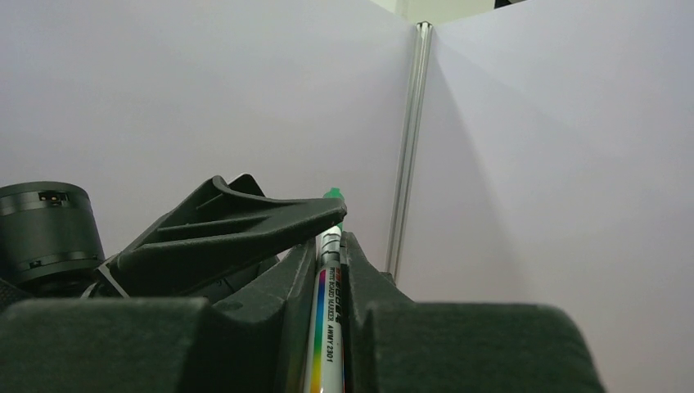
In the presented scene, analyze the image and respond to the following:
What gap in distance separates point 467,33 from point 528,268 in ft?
1.794

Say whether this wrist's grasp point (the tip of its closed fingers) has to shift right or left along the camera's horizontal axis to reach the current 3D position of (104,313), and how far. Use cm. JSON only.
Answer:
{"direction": "left", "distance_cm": 1.7}

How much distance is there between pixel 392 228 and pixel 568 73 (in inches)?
20.54

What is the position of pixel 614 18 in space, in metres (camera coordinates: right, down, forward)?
(0.465, -0.303, 0.600)

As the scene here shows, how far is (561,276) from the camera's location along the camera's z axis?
65.4 cm

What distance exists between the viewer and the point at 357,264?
10.5 cm

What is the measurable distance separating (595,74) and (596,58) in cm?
2.7

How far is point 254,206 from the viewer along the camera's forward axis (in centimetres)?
16.8

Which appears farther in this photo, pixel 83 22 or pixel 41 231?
pixel 83 22

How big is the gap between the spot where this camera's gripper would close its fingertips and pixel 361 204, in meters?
0.729

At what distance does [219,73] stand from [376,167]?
426mm

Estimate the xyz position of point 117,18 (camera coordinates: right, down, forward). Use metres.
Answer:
(-0.359, -0.278, 0.551)

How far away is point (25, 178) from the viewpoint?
50.3cm

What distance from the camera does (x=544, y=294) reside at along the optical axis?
0.674m

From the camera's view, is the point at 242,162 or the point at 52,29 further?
the point at 242,162

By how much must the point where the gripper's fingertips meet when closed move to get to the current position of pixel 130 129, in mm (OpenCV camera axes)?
(-344, -125, 424)

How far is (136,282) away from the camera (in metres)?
0.141

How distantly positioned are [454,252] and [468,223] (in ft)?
0.259

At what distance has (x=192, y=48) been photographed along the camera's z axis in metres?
0.616

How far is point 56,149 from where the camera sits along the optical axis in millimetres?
519

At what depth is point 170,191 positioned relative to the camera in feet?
2.021

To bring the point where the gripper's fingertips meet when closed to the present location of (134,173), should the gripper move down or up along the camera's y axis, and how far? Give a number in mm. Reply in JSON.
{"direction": "up", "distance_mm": 55}

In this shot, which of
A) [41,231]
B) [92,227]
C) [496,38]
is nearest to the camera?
[41,231]

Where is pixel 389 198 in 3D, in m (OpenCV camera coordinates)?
(0.119, 0.011, 0.928)

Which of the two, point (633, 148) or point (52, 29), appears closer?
point (52, 29)

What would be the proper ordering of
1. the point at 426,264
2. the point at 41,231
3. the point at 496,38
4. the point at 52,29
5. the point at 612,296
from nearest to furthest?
the point at 41,231
the point at 52,29
the point at 612,296
the point at 496,38
the point at 426,264

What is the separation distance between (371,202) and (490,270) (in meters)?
0.318
